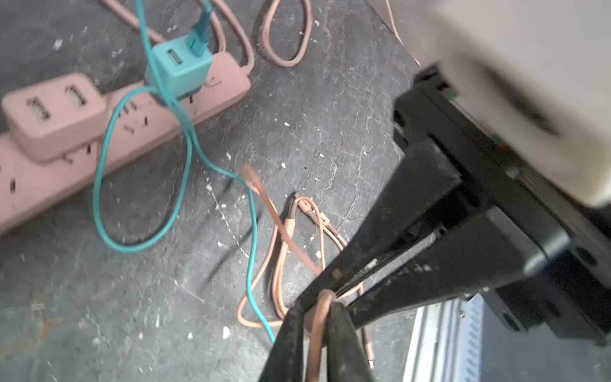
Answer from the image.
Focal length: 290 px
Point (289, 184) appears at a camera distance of 12.6 inches.
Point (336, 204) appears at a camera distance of 13.8 inches.
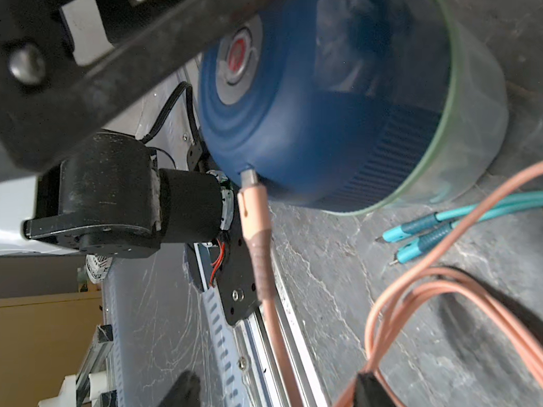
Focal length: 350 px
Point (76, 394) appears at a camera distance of 31.8 inches.
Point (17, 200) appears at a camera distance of 9.9 inches.
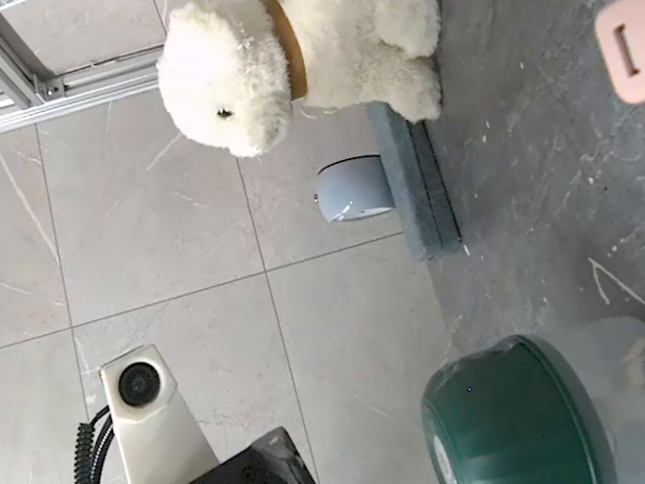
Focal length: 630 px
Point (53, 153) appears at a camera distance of 31.6 inches.
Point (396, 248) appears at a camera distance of 31.4 inches.
